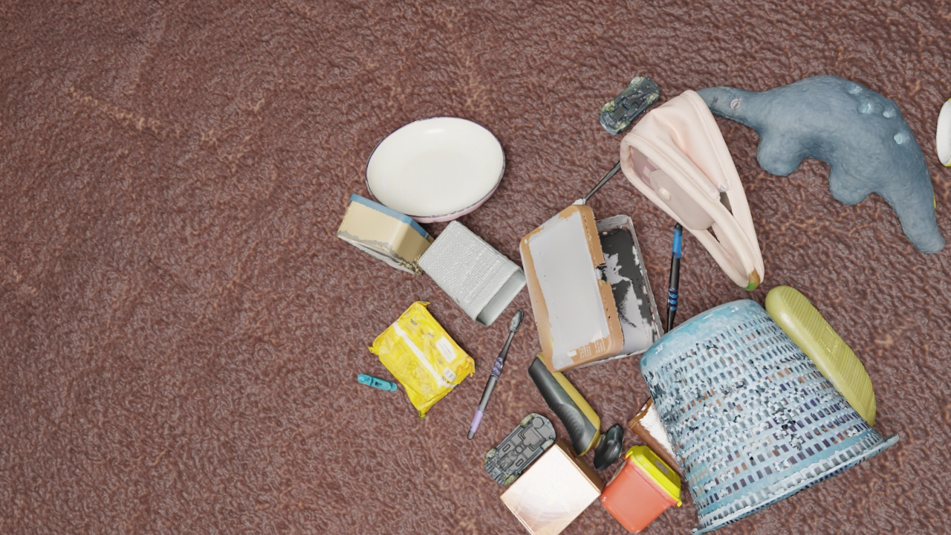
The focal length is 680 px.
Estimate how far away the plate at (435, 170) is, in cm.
93.5
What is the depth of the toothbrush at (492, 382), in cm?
91.4
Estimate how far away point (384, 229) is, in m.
0.857
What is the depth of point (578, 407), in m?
0.842
